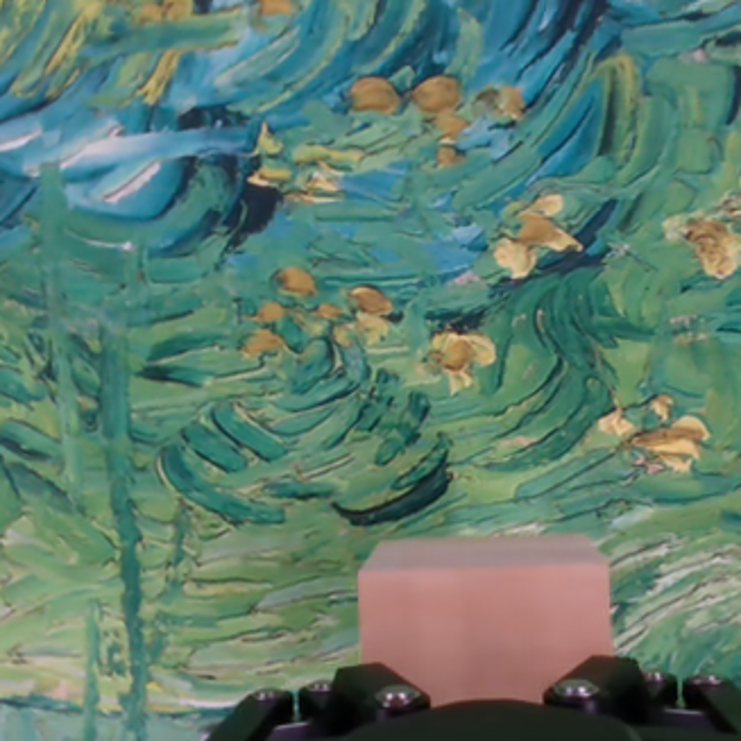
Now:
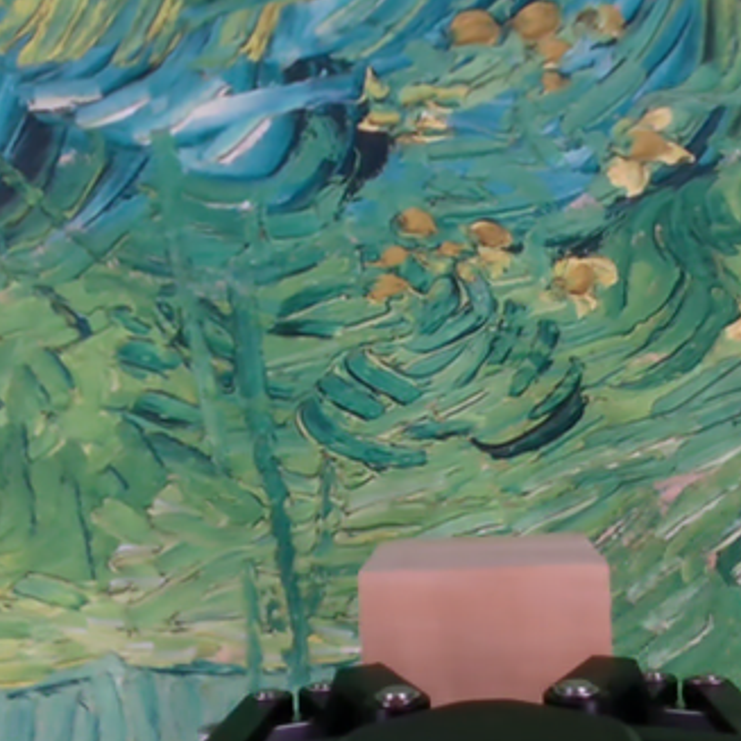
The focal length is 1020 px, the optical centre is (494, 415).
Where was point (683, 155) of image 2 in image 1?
[571, 243]
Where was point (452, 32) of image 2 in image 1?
[351, 97]
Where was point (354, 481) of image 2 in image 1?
[209, 532]
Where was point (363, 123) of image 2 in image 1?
[253, 177]
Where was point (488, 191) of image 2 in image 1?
[372, 257]
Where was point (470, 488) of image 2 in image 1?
[325, 551]
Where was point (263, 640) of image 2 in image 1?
[102, 681]
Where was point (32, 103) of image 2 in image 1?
out of view
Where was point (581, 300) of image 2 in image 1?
[455, 376]
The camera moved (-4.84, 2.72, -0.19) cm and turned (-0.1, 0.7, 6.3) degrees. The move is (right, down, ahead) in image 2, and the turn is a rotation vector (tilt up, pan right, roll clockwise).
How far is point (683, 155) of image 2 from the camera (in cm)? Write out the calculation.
Same point in image 1: (571, 243)
Lens distortion: small
With the camera's turn undone = (571, 243) rotated by (0.1, -0.7, -6.3) degrees = (539, 235)
Disparity in x = 539 - 683 = -144 px
Pixels from centre = 539 - 494 = 45 px
Depth = (focal length · move right - pixels from centre · move ahead) / disparity = (1020 · (-4.84) - 45 · (-0.19)) / (-144) = (-4936.8 - (-8.55)) / (-144) = -4928.25 / (-144) = 34.2 cm
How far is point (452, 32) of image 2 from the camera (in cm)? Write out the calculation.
Same point in image 1: (351, 97)
Lens distortion: small
With the camera's turn undone = (351, 97) rotated by (0.1, -0.7, -6.3) degrees = (304, 113)
Disparity in x = 304 - 452 = -148 px
Pixels from centre = 304 - 494 = -190 px
Depth = (focal length · move right - pixels from centre · move ahead) / disparity = (1020 · (-4.84) - (-190) · (-0.19)) / (-148) = (-4936.8 - 36.1) / (-148) = -4972.9 / (-148) = 33.6 cm
